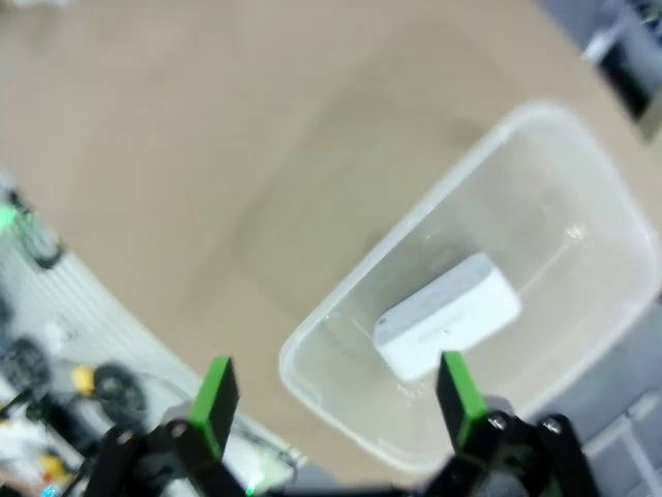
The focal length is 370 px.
Q1. What's the range from the camera to pixel [590, 450]? Measure in mm.
A1. 1402

Q2. As seen in the photo, which lies farther from the camera: pixel [340, 206] or pixel [154, 413]?
A2. pixel [154, 413]

Q3. How far away from the viewer does pixel [266, 327] sit? Measure in mm.
A3. 432

Q4. I'm checking: pixel [471, 273] further than 470 millimeters from the camera? Reply YES or NO.
A4. NO

Q5. dist pixel [159, 256] to pixel [266, 327]? Measure in mm.
A5. 156

Q6. Pixel [159, 256] is how far from the camera? Measure in mm.
A6. 424

Q7. Check: pixel [183, 337] nearer than 1100 millimeters to camera? Reply YES or NO.
A7. YES

